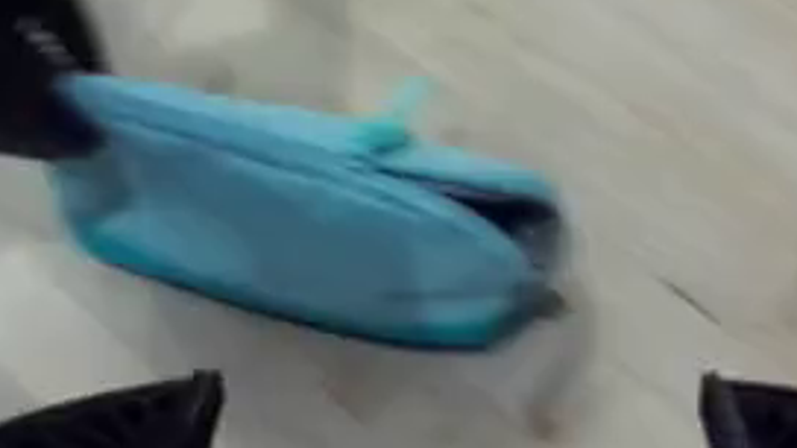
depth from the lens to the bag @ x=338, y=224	0.42 m
